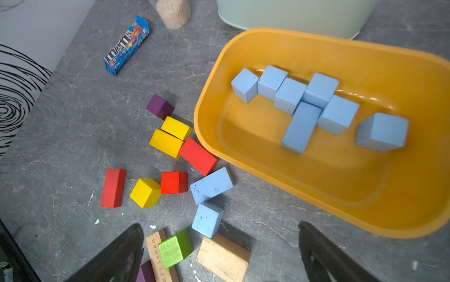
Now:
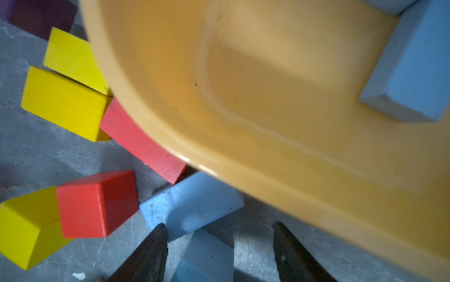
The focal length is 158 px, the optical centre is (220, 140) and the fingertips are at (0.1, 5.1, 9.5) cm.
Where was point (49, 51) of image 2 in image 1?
[164, 123]
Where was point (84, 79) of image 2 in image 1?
[175, 134]
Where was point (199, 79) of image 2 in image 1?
[218, 135]
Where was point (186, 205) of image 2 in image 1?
[209, 185]
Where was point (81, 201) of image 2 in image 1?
[170, 178]
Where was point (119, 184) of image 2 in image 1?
[183, 176]
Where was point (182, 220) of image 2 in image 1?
[207, 192]
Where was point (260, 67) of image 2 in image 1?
[243, 131]
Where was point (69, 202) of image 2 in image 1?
[166, 178]
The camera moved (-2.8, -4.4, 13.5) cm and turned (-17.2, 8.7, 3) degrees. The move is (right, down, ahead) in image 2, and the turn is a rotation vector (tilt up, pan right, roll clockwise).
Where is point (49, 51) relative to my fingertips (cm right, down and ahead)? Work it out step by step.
Match in image 1: (164, 123)
Lens distortion: small
Without the rotation = (164, 123) rotated by (17.2, -8.7, -3) degrees = (127, 73)
Parallax in x = 127 - 49 = 78 px
Pixels from centre = 127 - 220 = -93 px
Depth = (focal length · move right - pixels from centre · move ahead) / parallax = (158 · (-2.8) - (-93) · 13.5) / 78 = (-442.4 - (-1255.5)) / 78 = 813.1 / 78 = 10.4 cm
Right of the camera ≈ -11.3 cm
Down from the camera ≈ -5.4 cm
Offset = (right, down, depth) - fingertips = (-11.3, -5.4, 10.4) - (0.1, 5.1, 9.5) = (-11.4, -10.5, 0.9) cm
Would closing now pinch that exact spot? no
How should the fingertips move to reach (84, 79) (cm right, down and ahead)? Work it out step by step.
Match in image 1: (175, 134)
Lens distortion: small
Without the rotation = (175, 134) rotated by (17.2, -8.7, -3) degrees = (142, 86)
Parallax in x = 142 - 84 = 58 px
Pixels from centre = 142 - 220 = -78 px
Depth = (focal length · move right - pixels from centre · move ahead) / parallax = (158 · (-2.8) - (-78) · 13.5) / 58 = (-442.4 - (-1053)) / 58 = 610.6 / 58 = 10.5 cm
Right of the camera ≈ -9.1 cm
Down from the camera ≈ -3.8 cm
Offset = (right, down, depth) - fingertips = (-9.1, -3.8, 10.5) - (0.1, 5.1, 9.5) = (-9.2, -8.9, 1.0) cm
Would closing now pinch that exact spot? no
